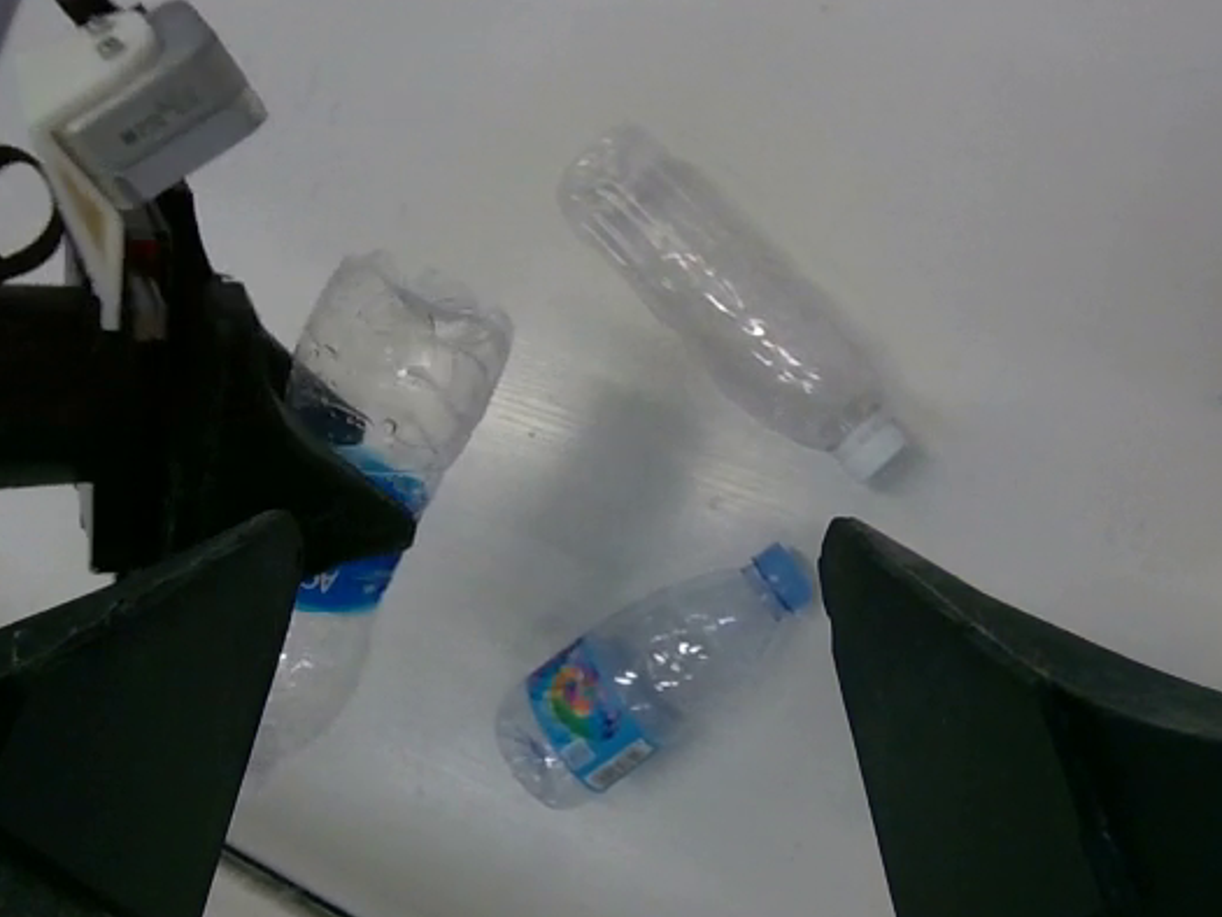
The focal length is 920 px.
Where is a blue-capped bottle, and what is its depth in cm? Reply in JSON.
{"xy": [629, 687], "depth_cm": 41.2}
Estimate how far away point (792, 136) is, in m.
0.480
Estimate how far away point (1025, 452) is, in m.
0.428
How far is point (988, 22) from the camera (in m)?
0.457
